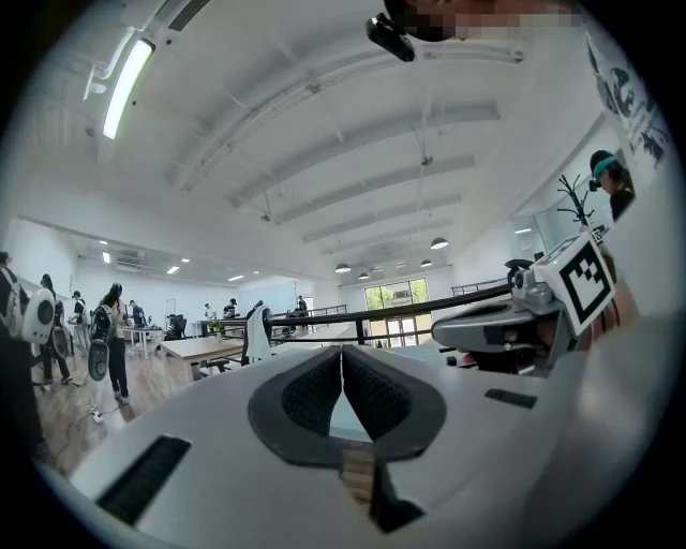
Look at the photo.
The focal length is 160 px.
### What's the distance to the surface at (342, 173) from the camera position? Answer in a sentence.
The camera sees the surface at (342, 173) at a depth of 3.22m.

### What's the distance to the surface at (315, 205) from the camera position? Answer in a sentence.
The camera sees the surface at (315, 205) at a depth of 4.08m.

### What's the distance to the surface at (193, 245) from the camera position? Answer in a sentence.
The camera sees the surface at (193, 245) at a depth of 2.46m.

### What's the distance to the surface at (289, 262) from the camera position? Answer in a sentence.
The camera sees the surface at (289, 262) at a depth of 5.04m.

